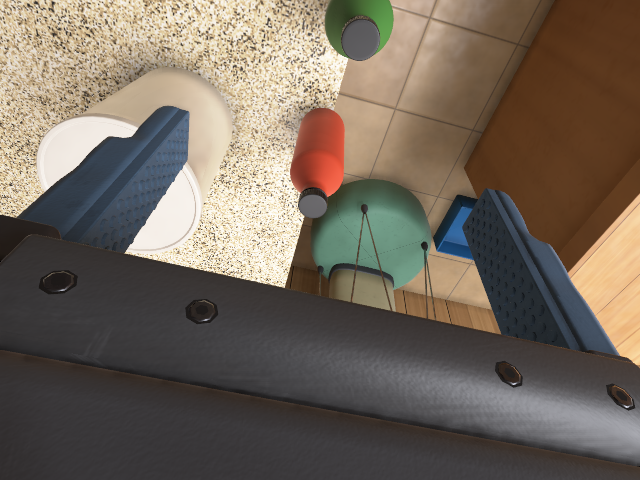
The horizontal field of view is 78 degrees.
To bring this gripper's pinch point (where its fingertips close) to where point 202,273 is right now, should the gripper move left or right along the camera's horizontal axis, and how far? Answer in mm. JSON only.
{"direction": "left", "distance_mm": 26}

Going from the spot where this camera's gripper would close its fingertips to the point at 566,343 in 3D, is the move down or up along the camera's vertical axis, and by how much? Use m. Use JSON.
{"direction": "down", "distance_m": 0.050}

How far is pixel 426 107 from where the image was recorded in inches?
59.23

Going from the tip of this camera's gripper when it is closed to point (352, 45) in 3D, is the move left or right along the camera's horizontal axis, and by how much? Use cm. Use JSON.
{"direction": "right", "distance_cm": 2.2}

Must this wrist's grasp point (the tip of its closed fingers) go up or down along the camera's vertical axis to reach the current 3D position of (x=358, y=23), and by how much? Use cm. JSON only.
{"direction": "up", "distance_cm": 15.8}

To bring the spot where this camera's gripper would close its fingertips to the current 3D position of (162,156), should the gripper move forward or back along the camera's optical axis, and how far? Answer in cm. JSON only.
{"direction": "back", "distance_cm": 3.1}

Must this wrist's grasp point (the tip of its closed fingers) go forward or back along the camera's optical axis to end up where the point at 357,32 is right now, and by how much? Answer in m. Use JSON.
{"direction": "forward", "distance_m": 0.189}

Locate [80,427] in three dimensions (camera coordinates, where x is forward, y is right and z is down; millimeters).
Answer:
(43, -26, 20)

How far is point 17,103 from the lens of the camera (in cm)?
62.9

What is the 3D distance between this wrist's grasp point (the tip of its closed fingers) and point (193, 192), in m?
0.339

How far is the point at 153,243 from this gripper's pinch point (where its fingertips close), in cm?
41.9

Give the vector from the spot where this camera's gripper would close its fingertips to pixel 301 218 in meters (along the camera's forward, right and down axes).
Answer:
(0.588, -0.041, -0.015)

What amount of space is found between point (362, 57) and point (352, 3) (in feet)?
0.197

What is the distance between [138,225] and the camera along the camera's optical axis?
111 millimetres

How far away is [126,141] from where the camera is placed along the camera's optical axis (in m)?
0.112

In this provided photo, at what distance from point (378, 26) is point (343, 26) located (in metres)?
0.033

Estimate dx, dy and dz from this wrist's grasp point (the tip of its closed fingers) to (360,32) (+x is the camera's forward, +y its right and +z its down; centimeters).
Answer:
(18.9, 2.8, -15.2)

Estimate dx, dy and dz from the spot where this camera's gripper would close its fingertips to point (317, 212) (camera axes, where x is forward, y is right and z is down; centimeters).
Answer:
(30.9, -0.9, -0.7)

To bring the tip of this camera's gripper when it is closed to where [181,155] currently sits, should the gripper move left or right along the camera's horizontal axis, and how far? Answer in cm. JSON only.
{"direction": "left", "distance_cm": 5.5}
